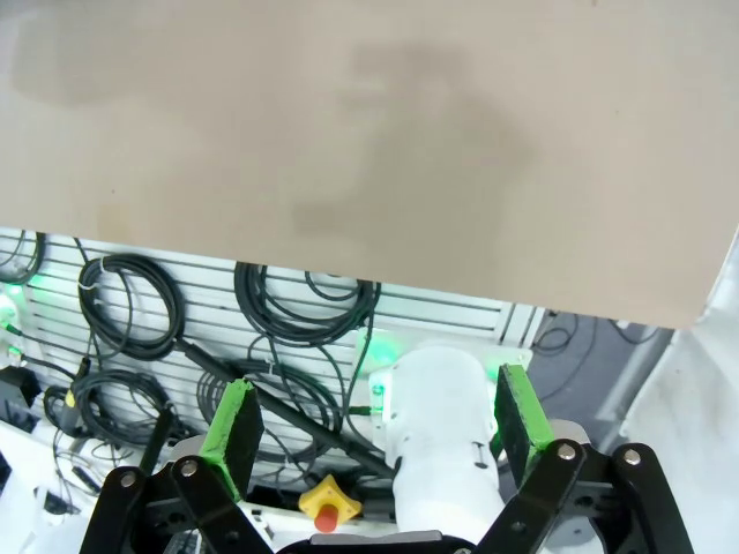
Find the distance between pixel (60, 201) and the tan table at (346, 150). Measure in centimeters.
28.9 centimeters.

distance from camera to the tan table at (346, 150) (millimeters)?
298 millimeters.

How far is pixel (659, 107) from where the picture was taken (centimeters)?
25.9 centimeters.

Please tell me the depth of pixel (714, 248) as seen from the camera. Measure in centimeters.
31.0 centimeters.

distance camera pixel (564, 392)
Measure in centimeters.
155.8 centimeters.

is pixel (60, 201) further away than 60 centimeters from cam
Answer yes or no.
No.

